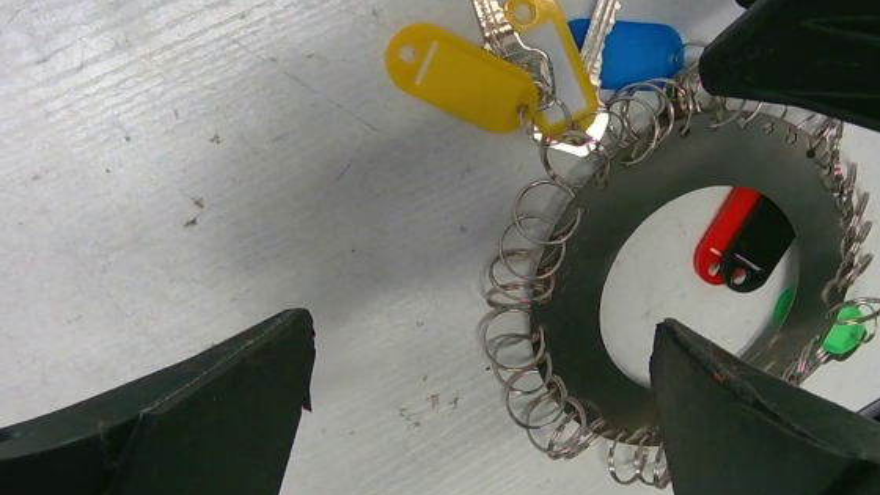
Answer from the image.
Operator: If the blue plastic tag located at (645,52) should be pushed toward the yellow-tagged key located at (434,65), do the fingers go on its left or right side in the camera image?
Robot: right
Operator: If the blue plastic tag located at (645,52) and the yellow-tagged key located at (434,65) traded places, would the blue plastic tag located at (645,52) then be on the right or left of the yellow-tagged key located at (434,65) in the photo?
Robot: left
